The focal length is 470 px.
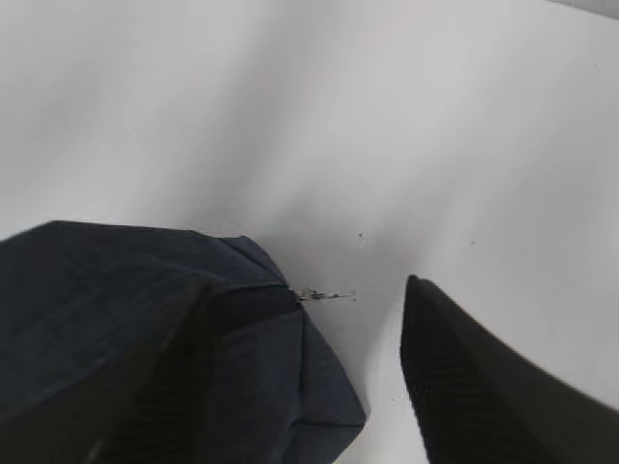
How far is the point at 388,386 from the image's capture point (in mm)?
263

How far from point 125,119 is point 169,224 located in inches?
3.61

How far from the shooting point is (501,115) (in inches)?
11.07

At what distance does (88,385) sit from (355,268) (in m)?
0.22

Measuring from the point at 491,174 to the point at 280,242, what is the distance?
5.20 inches

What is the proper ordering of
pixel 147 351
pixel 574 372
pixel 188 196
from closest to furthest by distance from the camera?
pixel 147 351, pixel 574 372, pixel 188 196

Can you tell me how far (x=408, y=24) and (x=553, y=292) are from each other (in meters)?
0.19

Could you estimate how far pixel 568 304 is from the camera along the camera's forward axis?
9.91 inches

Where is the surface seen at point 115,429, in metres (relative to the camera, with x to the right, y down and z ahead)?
(-0.025, 0.028, 0.062)

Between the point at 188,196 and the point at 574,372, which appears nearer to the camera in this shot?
the point at 574,372

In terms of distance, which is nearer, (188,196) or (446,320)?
(446,320)

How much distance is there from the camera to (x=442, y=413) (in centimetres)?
9.4

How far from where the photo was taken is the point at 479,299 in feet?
0.86

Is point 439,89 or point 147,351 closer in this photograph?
point 147,351

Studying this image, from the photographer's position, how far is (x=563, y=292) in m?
0.25

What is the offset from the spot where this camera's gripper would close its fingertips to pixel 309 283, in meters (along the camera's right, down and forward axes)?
(0.000, 0.017, 0.166)

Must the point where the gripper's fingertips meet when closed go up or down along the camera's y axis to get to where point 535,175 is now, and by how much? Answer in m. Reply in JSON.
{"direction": "up", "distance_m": 0.047}

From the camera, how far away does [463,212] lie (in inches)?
10.82

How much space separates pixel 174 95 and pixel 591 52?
0.27 metres

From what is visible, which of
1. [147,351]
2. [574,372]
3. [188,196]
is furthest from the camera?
[188,196]

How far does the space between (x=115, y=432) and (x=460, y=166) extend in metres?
0.25

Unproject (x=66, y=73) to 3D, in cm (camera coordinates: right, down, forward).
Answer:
(-19.1, -10.9, 37.2)

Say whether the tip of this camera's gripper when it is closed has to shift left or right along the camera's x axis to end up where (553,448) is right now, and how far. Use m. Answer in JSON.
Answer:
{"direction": "right", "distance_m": 0.030}

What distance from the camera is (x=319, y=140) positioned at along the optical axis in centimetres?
30.6

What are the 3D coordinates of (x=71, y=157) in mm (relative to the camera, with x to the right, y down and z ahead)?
(-178, -42, 353)

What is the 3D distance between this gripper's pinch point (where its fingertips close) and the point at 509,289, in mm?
177

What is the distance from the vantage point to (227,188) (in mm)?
315
